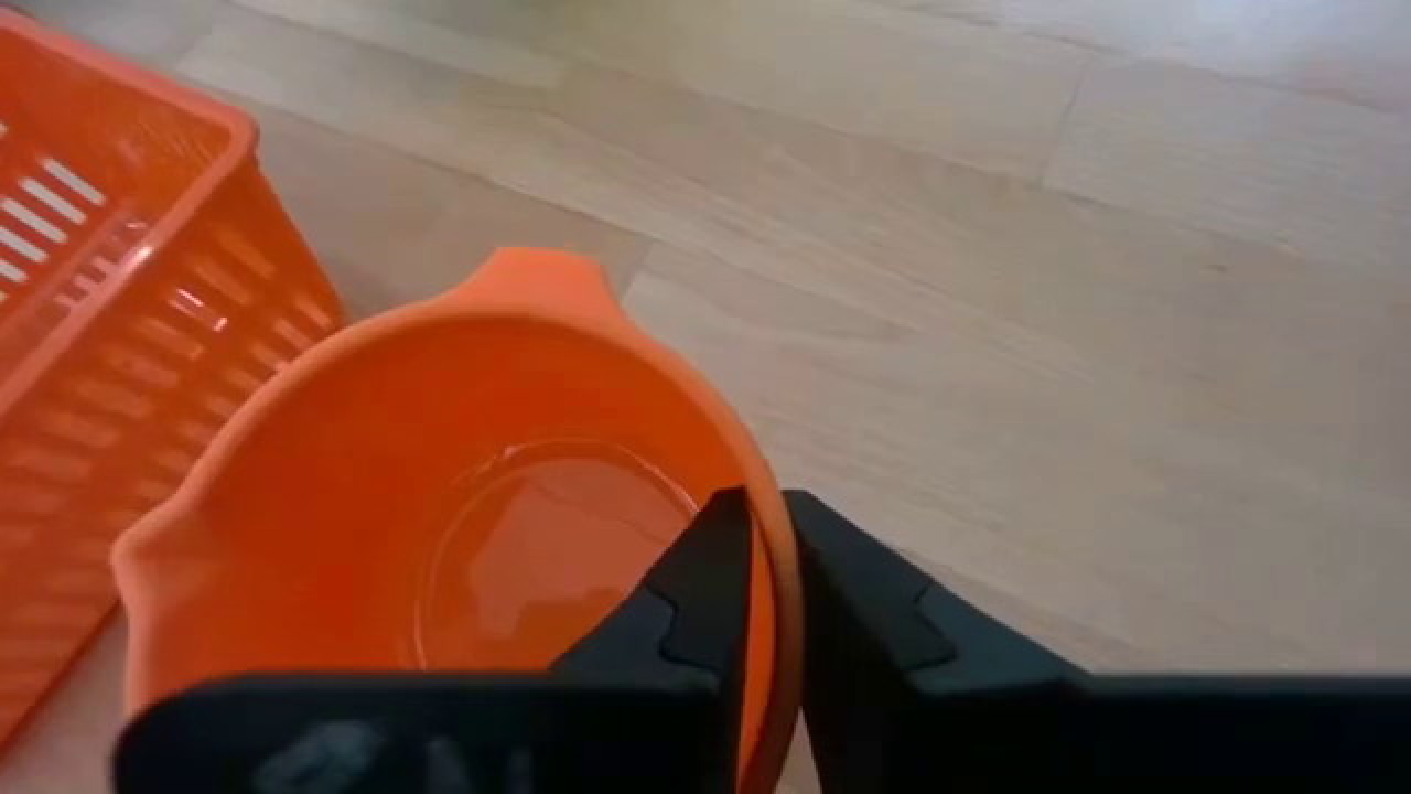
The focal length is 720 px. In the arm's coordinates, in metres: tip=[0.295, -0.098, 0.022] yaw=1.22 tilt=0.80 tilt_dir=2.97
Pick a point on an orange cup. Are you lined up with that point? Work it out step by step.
Orange cup: at (442, 519)
Going straight down, the gripper lands at: (774, 518)
Gap right in the image: about -0.059 m
Gap up in the image: about 0.004 m
Image right, in the arm's axes = (cos(yaw), sin(yaw)) = (cos(1.22), sin(1.22)) = (0.344, 0.939)
Image up, in the arm's axes = (-sin(yaw), cos(yaw)) = (-0.939, 0.344)
Move = gap right * image right + gap up * image up = -0.059 * (0.344, 0.939) + 0.004 * (-0.939, 0.344) = (-0.024, -0.054) m
New position = tip + move = (0.295, -0.098) + (-0.024, -0.054) = (0.271, -0.152) m
Length of the move = sqrt((-0.024)^2 + (-0.054)^2) = 0.059 m
Lined up (within 0.02 m)? 0.059 >= 0.02, so no
